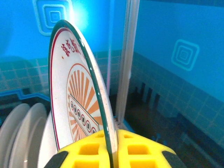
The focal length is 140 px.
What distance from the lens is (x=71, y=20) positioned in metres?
0.464

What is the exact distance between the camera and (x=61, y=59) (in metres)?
0.178

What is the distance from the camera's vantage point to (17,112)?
0.283 meters

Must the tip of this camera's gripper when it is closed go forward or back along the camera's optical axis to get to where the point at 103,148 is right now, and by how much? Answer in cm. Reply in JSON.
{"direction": "back", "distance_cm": 2.7}

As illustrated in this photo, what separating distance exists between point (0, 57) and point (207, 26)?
23.04 inches

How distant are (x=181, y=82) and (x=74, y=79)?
0.353 metres

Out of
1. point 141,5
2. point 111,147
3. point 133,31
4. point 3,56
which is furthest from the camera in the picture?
point 133,31

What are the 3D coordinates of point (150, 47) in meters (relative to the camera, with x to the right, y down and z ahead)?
(0.138, -0.138, 0.495)

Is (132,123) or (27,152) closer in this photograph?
(27,152)

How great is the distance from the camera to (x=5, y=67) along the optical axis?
449mm

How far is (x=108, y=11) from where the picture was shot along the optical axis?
49.7 cm

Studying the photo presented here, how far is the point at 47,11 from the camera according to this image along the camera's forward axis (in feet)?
1.384

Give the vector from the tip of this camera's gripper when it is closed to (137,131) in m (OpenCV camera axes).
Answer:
(0.127, 0.207, 0.624)

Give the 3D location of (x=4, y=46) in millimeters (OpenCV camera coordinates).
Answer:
(-334, -121, 419)

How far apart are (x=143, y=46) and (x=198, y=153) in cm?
40.5

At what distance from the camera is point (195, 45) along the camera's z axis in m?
0.347

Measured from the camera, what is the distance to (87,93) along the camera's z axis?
0.139 metres

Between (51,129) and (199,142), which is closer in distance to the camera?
(51,129)

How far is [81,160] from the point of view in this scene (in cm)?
5.8

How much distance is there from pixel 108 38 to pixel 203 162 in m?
0.529

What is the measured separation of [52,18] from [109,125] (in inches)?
18.88

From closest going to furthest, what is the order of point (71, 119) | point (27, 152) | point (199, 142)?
1. point (71, 119)
2. point (27, 152)
3. point (199, 142)

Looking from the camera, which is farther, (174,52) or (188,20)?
(174,52)

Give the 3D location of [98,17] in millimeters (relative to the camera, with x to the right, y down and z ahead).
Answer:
(-52, -246, 496)

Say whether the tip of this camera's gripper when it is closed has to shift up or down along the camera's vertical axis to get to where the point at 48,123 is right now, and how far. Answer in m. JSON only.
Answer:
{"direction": "down", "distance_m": 0.039}

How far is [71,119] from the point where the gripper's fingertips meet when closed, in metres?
0.124

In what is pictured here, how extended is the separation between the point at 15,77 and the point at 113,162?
54.1cm
